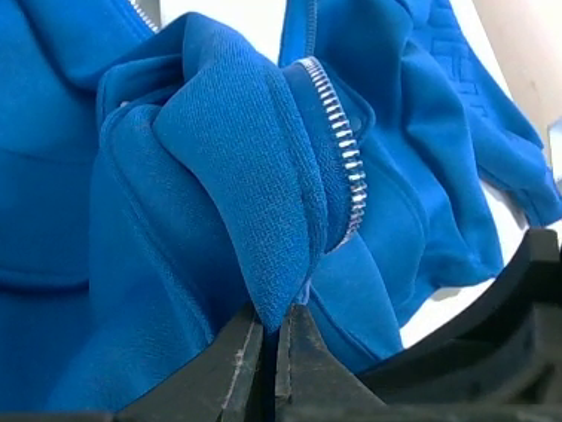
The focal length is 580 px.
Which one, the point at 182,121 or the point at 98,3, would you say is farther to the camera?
the point at 98,3

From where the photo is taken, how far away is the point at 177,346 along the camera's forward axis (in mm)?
140

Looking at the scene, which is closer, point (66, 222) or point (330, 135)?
point (330, 135)

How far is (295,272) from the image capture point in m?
0.13

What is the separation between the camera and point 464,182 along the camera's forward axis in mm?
414

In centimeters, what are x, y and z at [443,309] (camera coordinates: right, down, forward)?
(11.9, 7.2, 41.8)

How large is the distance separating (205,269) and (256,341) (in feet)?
0.09

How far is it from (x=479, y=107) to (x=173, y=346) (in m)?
0.50

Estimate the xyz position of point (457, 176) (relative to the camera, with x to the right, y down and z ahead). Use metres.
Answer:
(0.126, -0.025, 0.415)

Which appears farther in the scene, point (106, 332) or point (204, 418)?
point (106, 332)

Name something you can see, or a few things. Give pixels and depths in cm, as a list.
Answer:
- zipper teeth (351, 162): 14.0 cm

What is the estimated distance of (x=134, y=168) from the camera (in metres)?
0.14

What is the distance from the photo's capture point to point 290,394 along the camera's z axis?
85mm

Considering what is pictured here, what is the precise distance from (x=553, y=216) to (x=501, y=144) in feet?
0.30

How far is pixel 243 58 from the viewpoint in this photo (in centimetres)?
14.6

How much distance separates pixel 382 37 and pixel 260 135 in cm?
25.3

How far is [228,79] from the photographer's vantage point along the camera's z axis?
142mm

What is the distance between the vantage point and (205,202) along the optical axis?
13.8 centimetres
